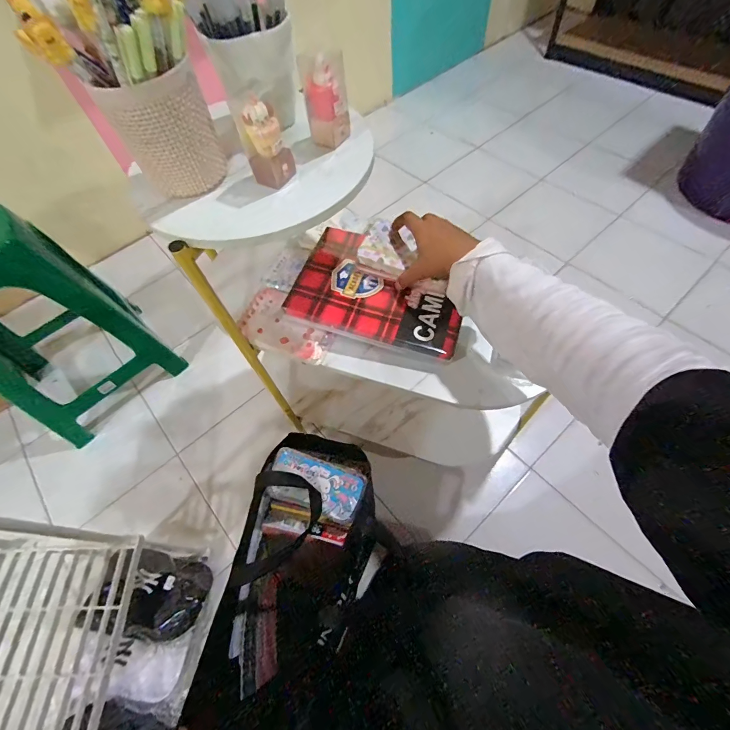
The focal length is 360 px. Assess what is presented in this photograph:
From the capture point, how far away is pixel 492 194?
4.866 ft

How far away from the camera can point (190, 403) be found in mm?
1004

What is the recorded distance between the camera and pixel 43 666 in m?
0.486

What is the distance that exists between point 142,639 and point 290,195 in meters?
0.769

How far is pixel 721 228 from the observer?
1.136 meters

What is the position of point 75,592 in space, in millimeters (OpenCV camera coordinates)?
(-419, 329, 521)

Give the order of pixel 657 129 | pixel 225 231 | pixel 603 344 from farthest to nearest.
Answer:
1. pixel 657 129
2. pixel 225 231
3. pixel 603 344

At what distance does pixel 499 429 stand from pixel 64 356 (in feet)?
4.063

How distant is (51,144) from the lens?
1077 mm

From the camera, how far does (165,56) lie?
305 mm

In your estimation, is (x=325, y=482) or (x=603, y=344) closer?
(x=603, y=344)

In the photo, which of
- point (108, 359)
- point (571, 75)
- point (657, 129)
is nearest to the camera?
point (108, 359)

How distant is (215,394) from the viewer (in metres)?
1.010

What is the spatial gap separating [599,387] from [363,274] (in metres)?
0.337

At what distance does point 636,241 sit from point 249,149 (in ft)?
4.020

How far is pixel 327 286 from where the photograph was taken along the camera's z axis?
51.7 centimetres

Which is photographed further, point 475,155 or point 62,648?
point 475,155

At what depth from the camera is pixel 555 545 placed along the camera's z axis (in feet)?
2.373

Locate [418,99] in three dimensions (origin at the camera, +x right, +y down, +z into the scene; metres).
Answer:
(0.214, -1.071, 1.453)

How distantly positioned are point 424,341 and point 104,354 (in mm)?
1045

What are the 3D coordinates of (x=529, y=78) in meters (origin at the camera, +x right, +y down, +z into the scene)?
(0.823, -1.437, 1.806)

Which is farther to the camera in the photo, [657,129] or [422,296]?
[657,129]

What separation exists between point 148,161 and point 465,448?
2.222 feet
